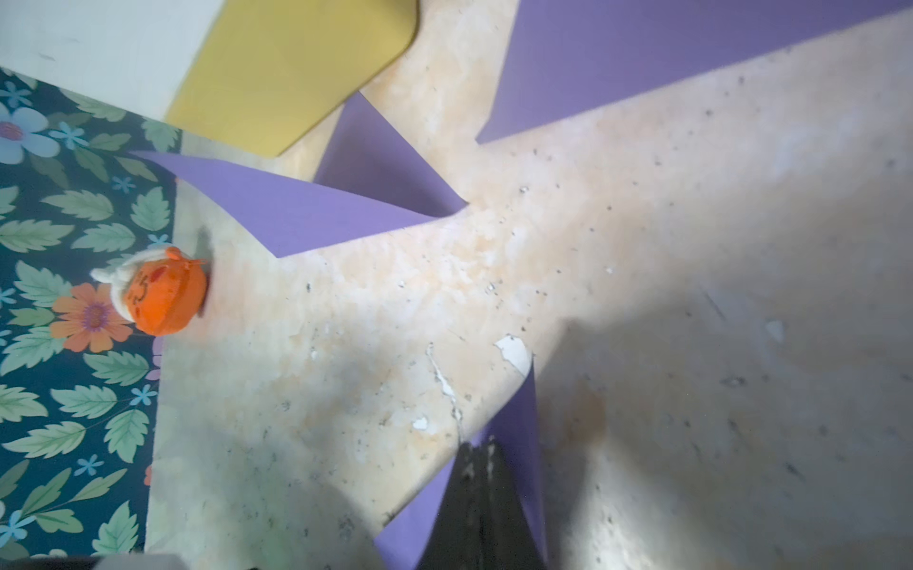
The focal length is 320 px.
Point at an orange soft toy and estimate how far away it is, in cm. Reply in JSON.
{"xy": [157, 281], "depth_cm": 35.1}
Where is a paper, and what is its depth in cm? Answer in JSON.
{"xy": [661, 34], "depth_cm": 10.6}
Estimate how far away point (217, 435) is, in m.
0.332
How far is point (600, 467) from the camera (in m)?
0.107
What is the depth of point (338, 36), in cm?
17.3
